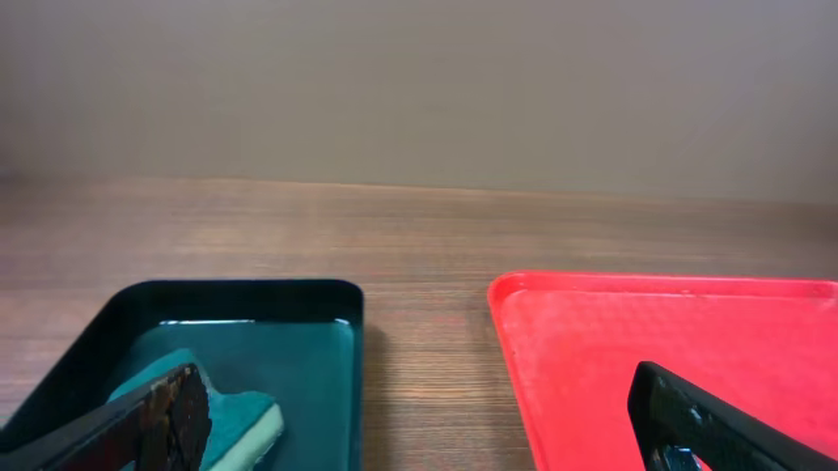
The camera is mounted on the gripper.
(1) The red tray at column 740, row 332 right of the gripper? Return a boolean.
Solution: true
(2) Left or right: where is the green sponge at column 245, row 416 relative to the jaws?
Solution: left
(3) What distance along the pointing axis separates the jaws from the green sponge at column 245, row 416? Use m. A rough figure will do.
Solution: 0.10
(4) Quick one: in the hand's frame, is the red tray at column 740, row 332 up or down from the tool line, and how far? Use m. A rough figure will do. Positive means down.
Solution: 0.17
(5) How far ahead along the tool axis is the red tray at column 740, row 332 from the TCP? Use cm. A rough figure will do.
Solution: 23
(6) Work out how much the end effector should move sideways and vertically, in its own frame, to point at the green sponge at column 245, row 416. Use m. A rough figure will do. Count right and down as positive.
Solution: [-0.10, 0.12]
